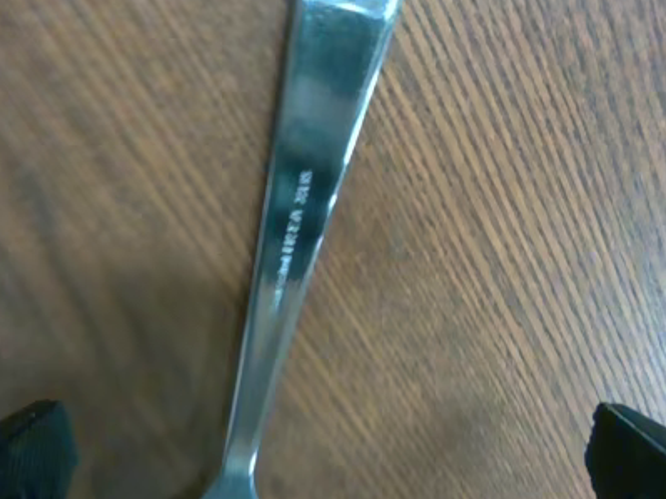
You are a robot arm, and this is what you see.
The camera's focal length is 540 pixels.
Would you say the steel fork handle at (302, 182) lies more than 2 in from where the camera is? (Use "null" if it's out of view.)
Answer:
yes
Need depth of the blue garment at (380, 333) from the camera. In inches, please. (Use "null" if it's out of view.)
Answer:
null
